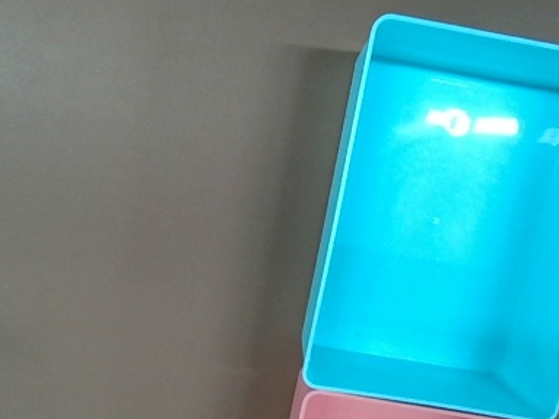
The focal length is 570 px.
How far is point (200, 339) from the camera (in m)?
0.604
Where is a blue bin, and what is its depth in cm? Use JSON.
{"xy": [489, 146], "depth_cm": 56.6}
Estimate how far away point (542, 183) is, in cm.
57.3
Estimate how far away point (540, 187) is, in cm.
57.4
